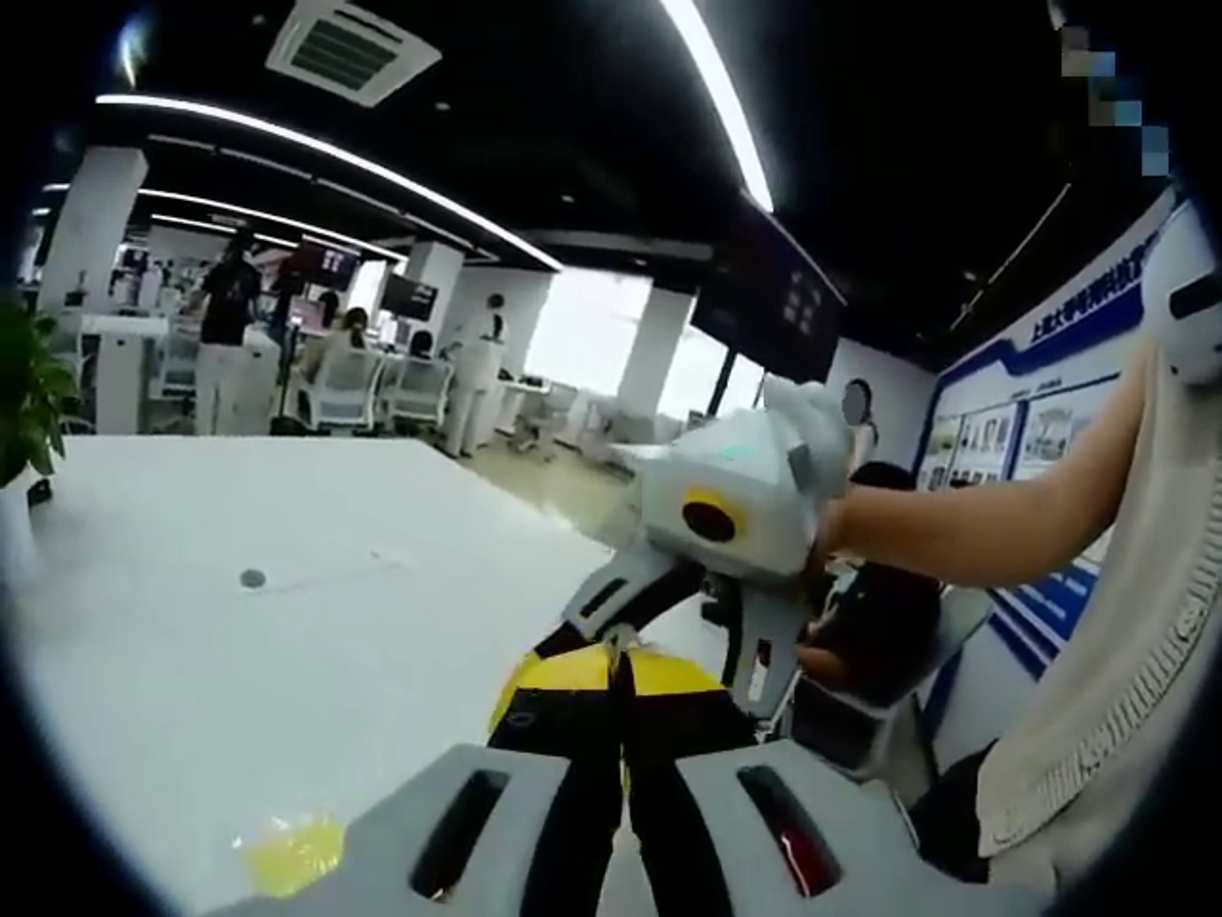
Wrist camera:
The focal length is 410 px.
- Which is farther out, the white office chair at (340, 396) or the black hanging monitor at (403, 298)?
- the black hanging monitor
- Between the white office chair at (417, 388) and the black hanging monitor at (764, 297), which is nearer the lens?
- the black hanging monitor
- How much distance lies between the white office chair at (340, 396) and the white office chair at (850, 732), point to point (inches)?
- about 119.3 inches
